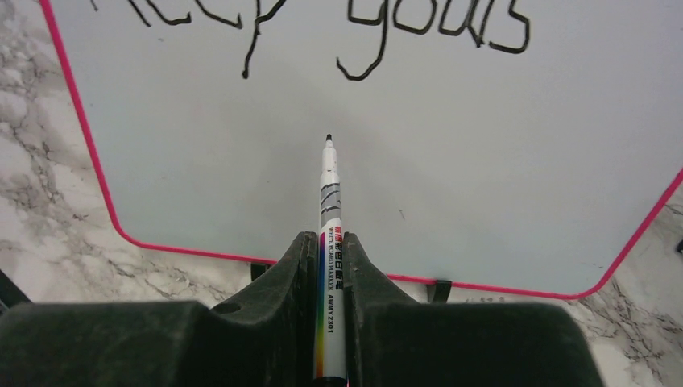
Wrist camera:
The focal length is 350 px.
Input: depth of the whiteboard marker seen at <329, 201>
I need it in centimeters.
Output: 15.3 cm
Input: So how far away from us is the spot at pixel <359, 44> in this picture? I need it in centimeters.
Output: 20.4 cm
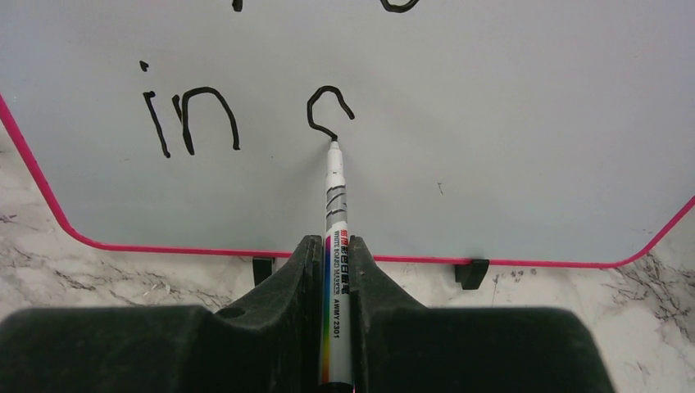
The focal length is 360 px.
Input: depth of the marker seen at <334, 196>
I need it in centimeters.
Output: 15.7 cm
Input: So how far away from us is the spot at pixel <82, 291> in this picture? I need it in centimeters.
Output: 25.2 cm
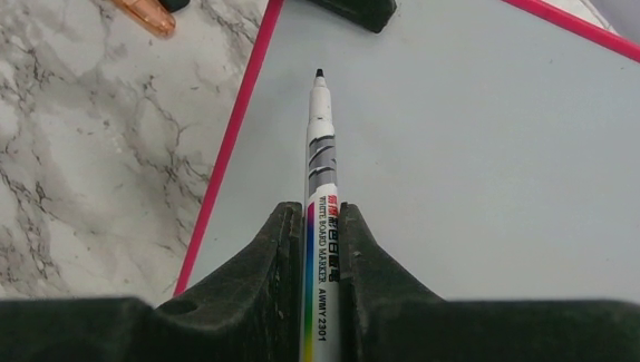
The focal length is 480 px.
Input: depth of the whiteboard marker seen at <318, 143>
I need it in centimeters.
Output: 16.2 cm
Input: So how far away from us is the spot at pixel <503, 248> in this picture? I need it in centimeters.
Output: 26.2 cm
